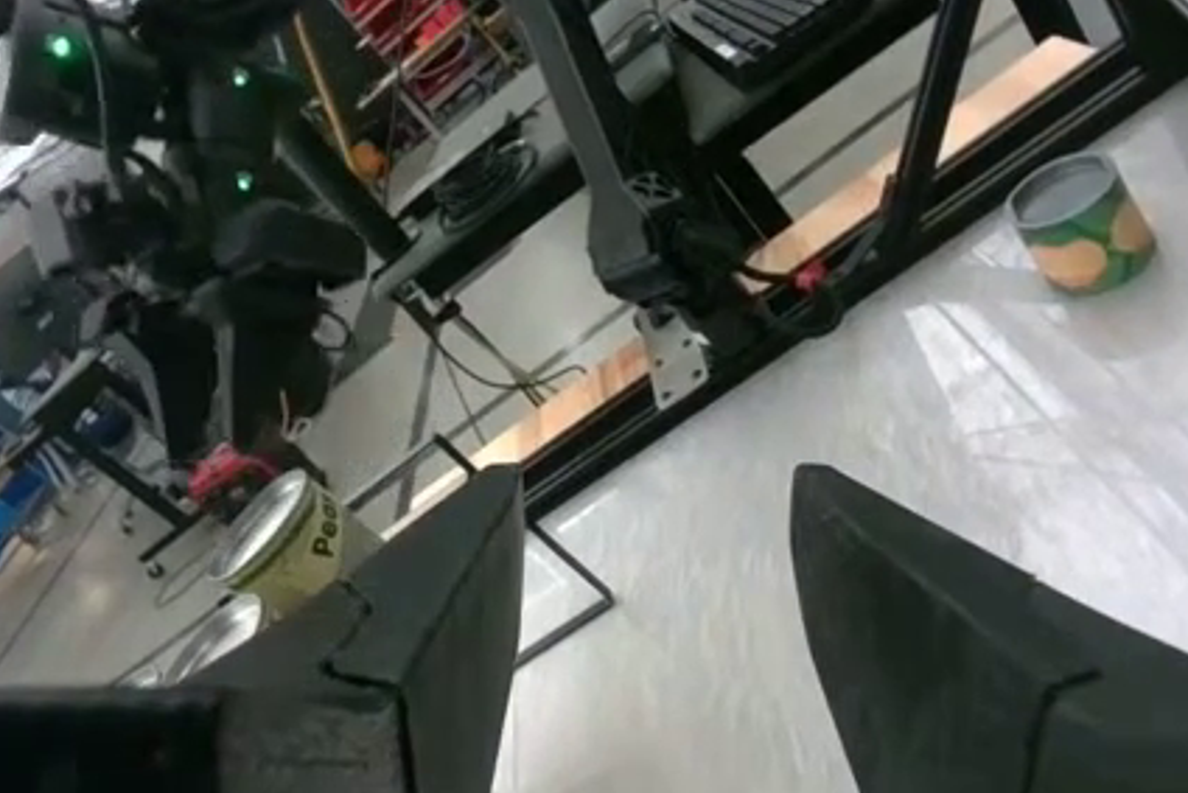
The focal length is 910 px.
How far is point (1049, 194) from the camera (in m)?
0.53
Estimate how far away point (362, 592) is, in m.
0.07
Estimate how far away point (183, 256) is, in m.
0.44
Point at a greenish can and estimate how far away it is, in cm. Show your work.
Pixel: (1077, 214)
Edge pixels: (1049, 167), (1115, 285)
Size in pixels = √((1115 - 1049)² + (285 - 167)²) = 135 px
Physical size ≈ 7.9 cm
Distance = focal length × physical size / size in pixels = 910 × 7.9 / 135 = 53.3 cm
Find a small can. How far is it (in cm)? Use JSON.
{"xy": [298, 545], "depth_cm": 41.1}
